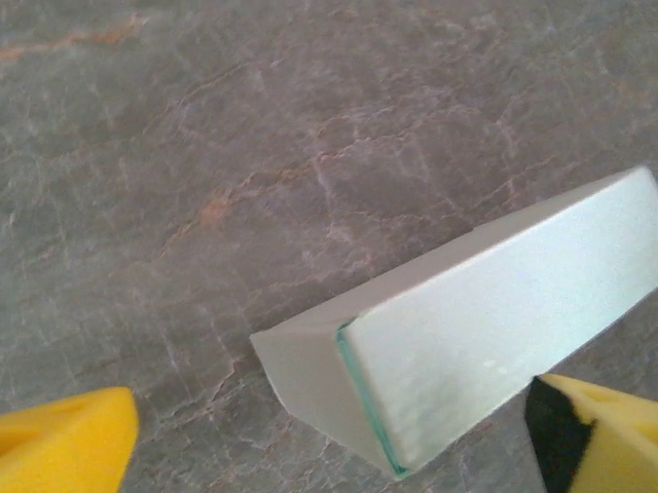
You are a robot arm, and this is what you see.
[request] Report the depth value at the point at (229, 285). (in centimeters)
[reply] 19.2 cm
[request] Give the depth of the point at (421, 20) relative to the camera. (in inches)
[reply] 10.8 in
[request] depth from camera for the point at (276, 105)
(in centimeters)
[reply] 22.1 cm
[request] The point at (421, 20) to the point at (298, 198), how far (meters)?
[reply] 0.164 m
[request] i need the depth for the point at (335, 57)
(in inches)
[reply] 9.5 in
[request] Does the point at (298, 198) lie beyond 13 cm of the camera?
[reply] yes
